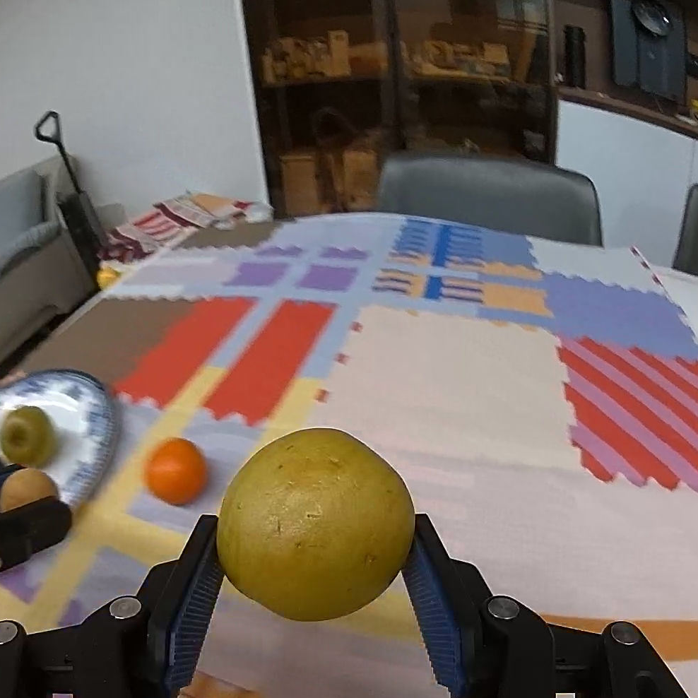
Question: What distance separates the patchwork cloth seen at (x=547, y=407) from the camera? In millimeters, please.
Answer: That's 293 mm.

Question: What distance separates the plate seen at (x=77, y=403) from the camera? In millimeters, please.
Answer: That's 337 mm.

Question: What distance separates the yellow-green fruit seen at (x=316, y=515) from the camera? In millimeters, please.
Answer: That's 89 mm.

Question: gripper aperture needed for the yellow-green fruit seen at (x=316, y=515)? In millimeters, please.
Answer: roughly 44 mm

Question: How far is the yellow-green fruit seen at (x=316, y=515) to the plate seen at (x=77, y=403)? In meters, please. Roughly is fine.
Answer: Around 0.32 m.

